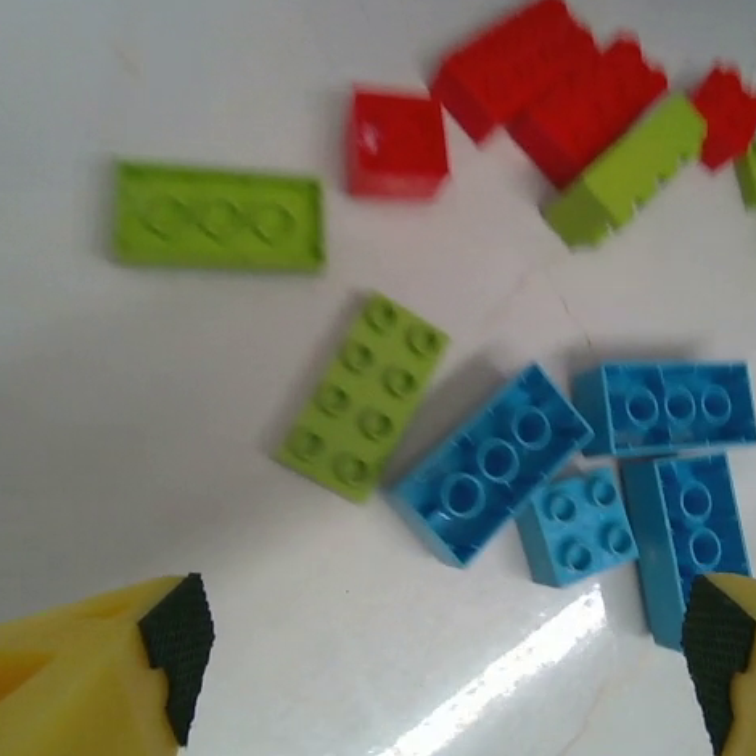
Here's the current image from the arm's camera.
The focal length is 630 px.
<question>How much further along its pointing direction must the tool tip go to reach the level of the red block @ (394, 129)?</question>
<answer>15.3 cm</answer>
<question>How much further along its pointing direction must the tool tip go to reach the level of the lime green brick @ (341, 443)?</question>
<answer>9.7 cm</answer>
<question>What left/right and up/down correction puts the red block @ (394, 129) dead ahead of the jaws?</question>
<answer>Left by 1.6 cm and up by 5.3 cm</answer>
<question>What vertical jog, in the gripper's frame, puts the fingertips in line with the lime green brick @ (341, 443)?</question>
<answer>Down by 3.3 cm</answer>
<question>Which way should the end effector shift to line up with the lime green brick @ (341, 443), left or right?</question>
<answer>Left</answer>
